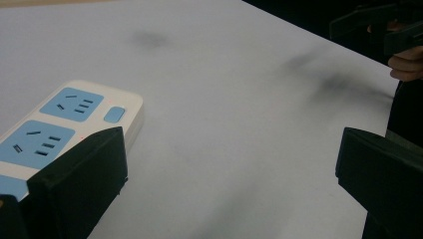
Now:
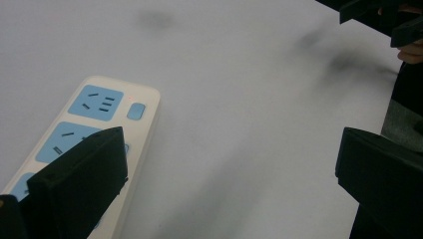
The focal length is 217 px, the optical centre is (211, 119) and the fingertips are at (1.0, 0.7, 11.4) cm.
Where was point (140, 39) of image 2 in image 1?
[131, 54]
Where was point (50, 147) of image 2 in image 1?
[9, 145]
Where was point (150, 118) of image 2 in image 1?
[129, 121]
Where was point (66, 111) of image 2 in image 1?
[37, 110]
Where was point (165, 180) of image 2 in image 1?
[140, 192]
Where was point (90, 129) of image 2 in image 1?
[60, 129]
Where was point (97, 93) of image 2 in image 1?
[75, 95]
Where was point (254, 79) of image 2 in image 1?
[244, 94]
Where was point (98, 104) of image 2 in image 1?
[74, 105]
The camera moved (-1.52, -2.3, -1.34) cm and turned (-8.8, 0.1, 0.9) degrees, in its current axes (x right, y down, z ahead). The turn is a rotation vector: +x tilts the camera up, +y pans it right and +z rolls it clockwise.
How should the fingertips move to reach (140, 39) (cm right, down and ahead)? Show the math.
Match in image 1: (131, 54)
Lens distortion: small
With the camera's turn undone = (131, 54) rotated by (8.8, -0.1, -0.9) degrees = (124, 17)
Parallax in y = 17 - 39 = -22 px
Pixels from centre = 17 - 119 = -102 px
Depth = (focal length * move down - pixels from centre * move ahead) / parallax = (217 * (-2.3) - (-102) * (-1.34)) / (-22) = (-499.1 - 136.68) / (-22) = -635.78 / (-22) = 28.9 cm
Right of the camera ~ -9.6 cm
Down from the camera ~ -10.8 cm
Offset = (right, down, depth) - fingertips = (-9.6, -10.8, 28.9) - (1.0, 0.7, 11.4) = (-10.6, -11.5, 17.5) cm
Between the fingers? no
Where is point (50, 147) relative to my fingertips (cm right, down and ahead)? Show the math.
Match in image 1: (9, 145)
Lens distortion: small
With the camera's turn undone = (9, 145) rotated by (8.8, -0.1, -0.9) degrees = (10, 115)
Parallax in x = 10 - 50 = -40 px
Pixels from centre = 10 - 211 = -201 px
Depth = (focal length * move right - pixels from centre * move ahead) / parallax = (217 * (-1.52) - (-201) * (-1.34)) / (-40) = (-329.84 - 269.34) / (-40) = -599.18 / (-40) = 15.0 cm
Right of the camera ~ -11.3 cm
Down from the camera ~ 2.0 cm
Offset = (right, down, depth) - fingertips = (-11.3, 2.0, 15.0) - (1.0, 0.7, 11.4) = (-12.3, 1.3, 3.6) cm
Between the fingers? no
